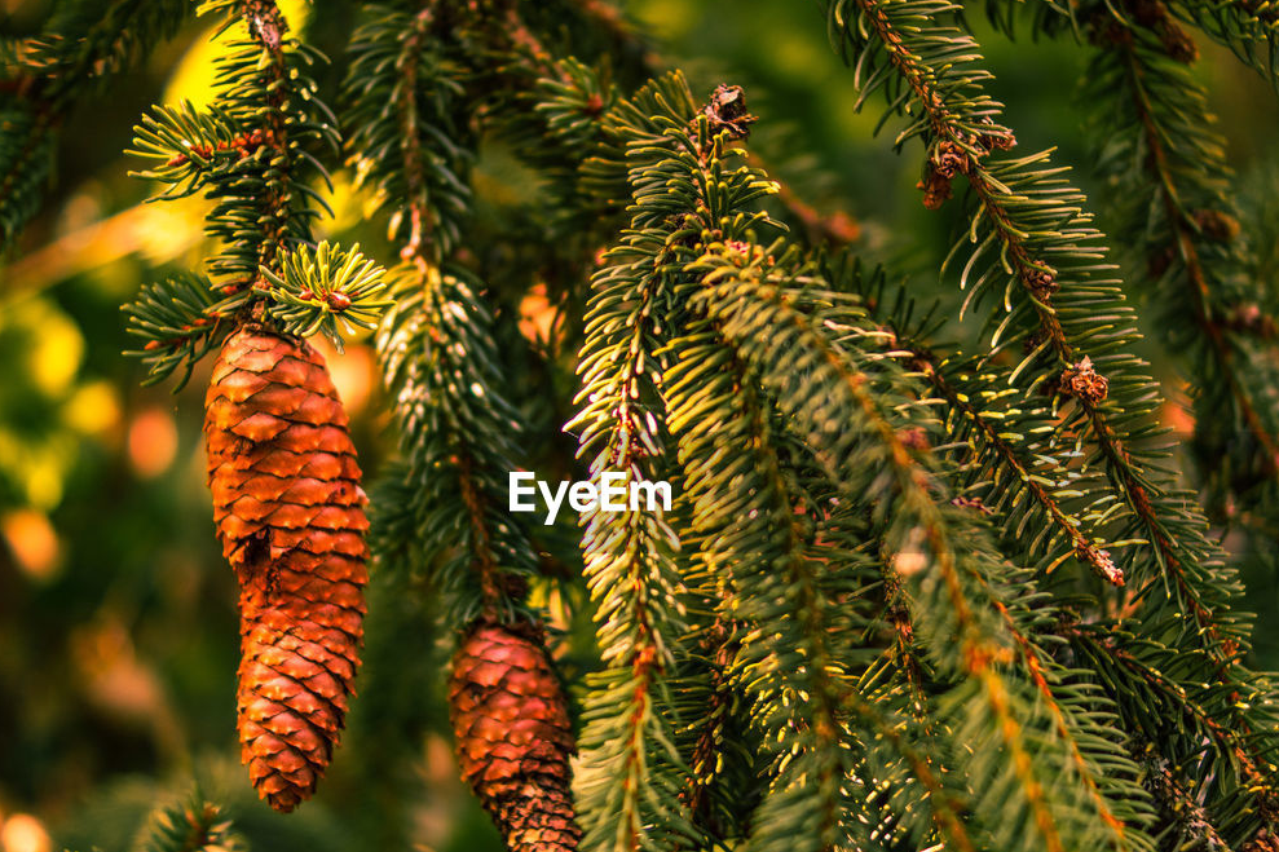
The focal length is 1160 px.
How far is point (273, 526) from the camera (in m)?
0.286
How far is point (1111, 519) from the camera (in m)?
0.298
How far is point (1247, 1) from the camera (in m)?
0.315
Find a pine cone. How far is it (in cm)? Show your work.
Location: (286, 552)
Opposite edges: (273, 334), (303, 797)
Apparent size = sqrt((303 - 273)^2 + (797 - 334)^2) = 464 px
Physical size ≈ 11.5 cm
Distance from the camera = focal length * physical size / apparent size = 1160 * 11.5 / 464 = 28.8 cm
